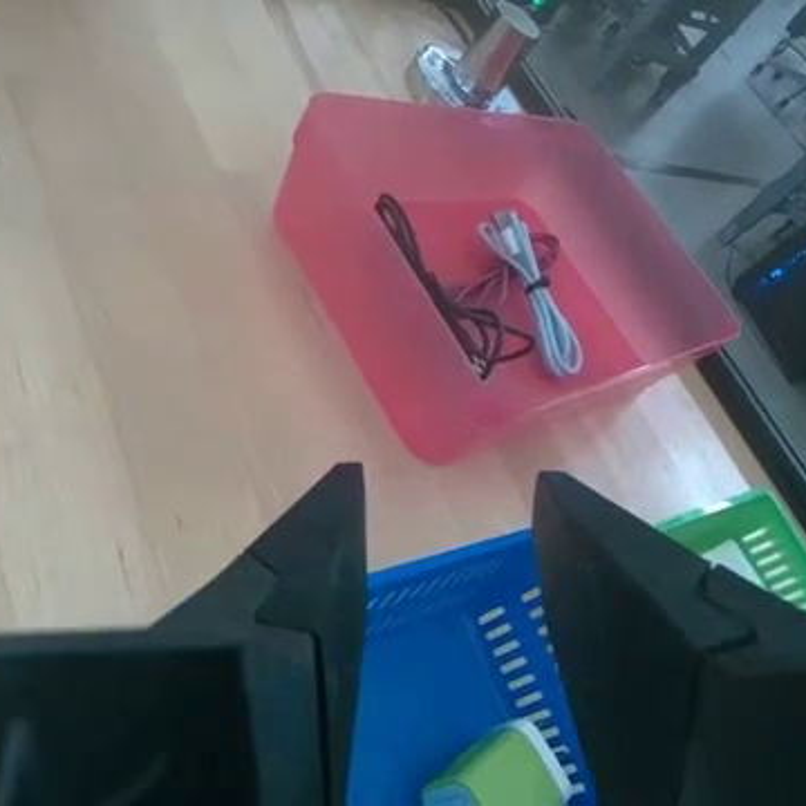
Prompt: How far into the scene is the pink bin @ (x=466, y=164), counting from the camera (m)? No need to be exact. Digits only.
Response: 0.47

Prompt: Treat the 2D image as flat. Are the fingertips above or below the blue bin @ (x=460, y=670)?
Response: above

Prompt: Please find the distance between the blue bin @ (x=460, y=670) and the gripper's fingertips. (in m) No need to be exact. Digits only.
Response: 0.21

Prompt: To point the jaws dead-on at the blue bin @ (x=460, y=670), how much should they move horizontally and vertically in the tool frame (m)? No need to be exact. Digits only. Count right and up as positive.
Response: [0.01, -0.15]

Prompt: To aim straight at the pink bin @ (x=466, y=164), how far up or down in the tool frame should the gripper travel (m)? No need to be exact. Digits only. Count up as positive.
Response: 0.03

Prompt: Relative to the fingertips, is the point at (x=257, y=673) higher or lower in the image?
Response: lower

